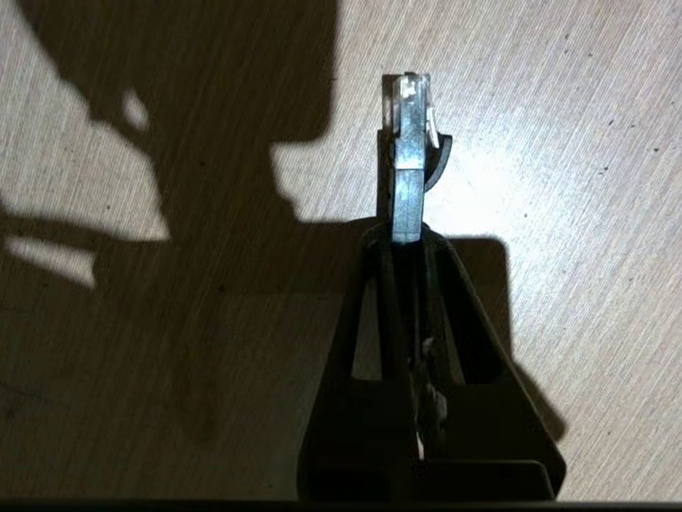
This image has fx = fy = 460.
Range to the spot at pixel <133, 111>? A rough figure will do.
Answer:
12 cm.
I want to know how far the spot at pixel <677, 190> is from the camera. A rough figure will do.
Answer:
12 cm.
distance camera the spot at pixel <123, 143>
A rough figure will do.
Answer:
12 cm.
